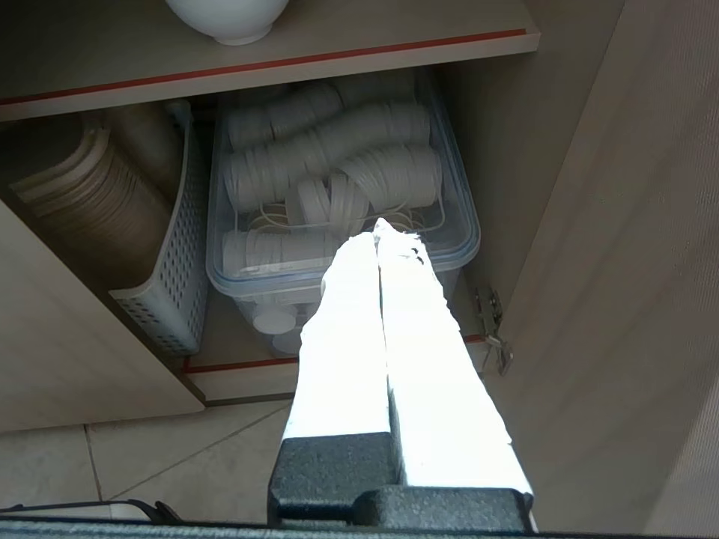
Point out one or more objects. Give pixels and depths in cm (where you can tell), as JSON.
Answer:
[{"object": "dish", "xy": [228, 19]}, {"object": "door hinge", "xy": [492, 330], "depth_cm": 60.7}]

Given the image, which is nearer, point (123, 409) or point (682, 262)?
point (682, 262)

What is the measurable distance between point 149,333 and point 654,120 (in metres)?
0.593

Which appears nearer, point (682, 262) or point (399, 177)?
point (682, 262)

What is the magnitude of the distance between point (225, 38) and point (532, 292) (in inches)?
14.27

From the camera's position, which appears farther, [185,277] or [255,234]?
[185,277]

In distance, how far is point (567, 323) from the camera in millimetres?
415

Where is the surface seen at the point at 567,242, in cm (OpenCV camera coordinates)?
(16.3, -2.2, 38.6)

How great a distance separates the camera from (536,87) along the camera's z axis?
39.3 centimetres

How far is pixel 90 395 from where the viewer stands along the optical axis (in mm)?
606

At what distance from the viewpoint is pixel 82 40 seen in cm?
42.6

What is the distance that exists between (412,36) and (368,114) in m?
0.265

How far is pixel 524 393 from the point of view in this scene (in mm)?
550

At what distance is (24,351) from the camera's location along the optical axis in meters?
0.493

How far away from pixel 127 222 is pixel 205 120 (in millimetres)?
271

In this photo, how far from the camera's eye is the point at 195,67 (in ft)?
1.311

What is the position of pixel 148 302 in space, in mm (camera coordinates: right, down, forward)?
(-254, 39, 567)

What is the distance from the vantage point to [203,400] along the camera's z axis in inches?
26.75
